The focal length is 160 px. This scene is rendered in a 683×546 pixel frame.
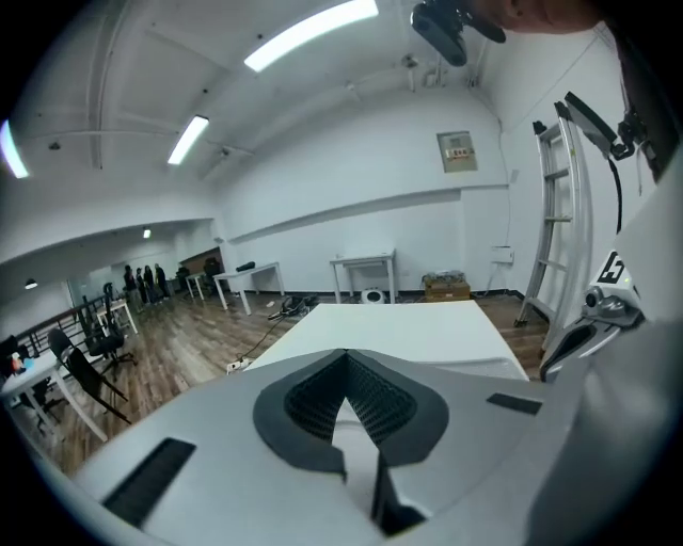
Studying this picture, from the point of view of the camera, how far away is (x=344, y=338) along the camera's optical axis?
42.2 cm

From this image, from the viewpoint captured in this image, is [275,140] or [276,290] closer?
[275,140]

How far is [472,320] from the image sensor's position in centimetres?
36.9

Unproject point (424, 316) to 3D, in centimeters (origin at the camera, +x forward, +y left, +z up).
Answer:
(45.5, -24.5, -13.5)

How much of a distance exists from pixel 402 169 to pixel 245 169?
9.982 feet

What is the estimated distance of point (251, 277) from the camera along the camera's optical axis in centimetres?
358.5

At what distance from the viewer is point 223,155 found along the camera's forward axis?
2.04 m

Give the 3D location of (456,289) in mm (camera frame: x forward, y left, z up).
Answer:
(1793, -1413, -221)

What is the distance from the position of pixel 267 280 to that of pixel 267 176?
7.078ft

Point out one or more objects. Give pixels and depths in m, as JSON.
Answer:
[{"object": "bare white table", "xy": [395, 326], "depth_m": 0.434}]

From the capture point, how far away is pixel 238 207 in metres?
3.06

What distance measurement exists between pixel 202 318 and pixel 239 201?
2.53m

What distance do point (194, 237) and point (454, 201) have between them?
19.855 ft

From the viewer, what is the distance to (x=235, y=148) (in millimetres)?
2132

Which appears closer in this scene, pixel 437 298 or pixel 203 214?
pixel 437 298

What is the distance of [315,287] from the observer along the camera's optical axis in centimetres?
294.2

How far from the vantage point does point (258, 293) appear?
355.8 cm

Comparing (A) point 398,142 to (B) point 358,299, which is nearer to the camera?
(A) point 398,142
